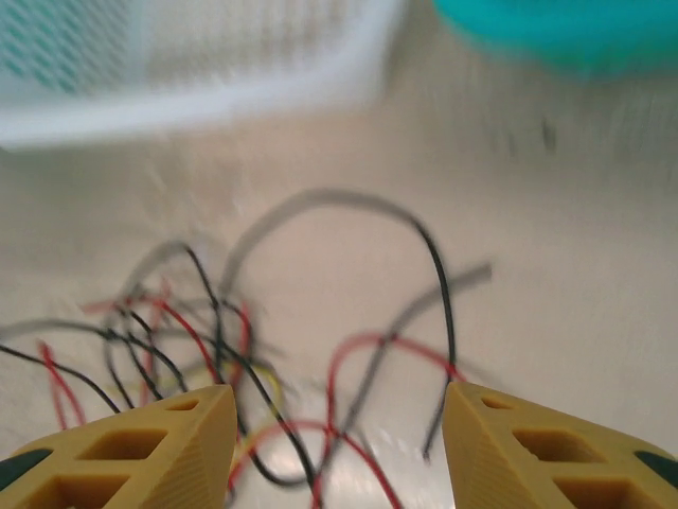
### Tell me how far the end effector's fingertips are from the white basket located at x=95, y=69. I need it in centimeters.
29.7cm

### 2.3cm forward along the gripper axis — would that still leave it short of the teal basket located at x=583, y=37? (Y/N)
Y

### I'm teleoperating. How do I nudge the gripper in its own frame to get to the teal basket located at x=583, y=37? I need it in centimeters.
Right 6.1cm, up 7.4cm and forward 5.0cm

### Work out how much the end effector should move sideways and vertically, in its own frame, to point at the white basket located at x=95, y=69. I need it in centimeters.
Left 16.8cm and up 5.7cm

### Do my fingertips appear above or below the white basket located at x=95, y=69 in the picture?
Below

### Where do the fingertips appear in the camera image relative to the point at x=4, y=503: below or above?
Above

